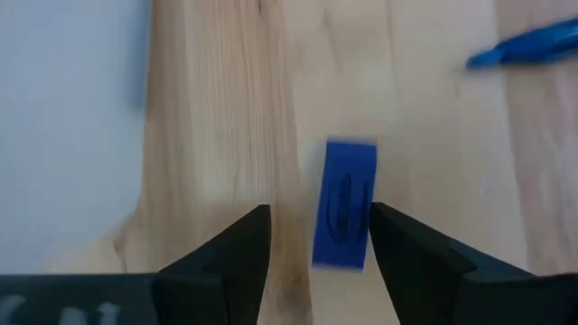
The distance from the camera to the spot at pixel 378,99 is 11.6 centimeters.
The vector from the small blue eraser at pixel 346,217 to the spot at pixel 95,103 has a length of 11.2 centimeters.
The real-world distance between the spot at pixel 548,199 and the spot at pixel 442,198 is approximately 4.0 centimeters.
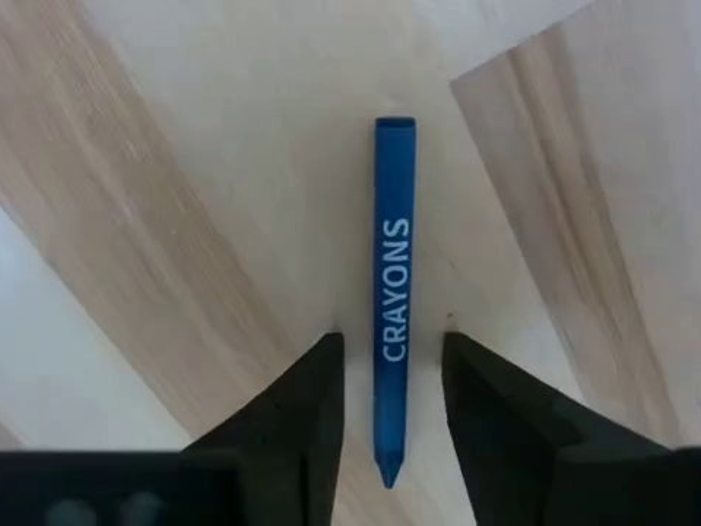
The distance from the camera to the blue crayon at pixel 395,292 is 9.3 centimeters.
The vector from the spot at pixel 478,386 to the blue crayon at pixel 395,292 has a length of 2.3 centimeters.
The real-world distance between the spot at pixel 132,155 and the spot at pixel 67,149 is approximately 1.1 centimeters.
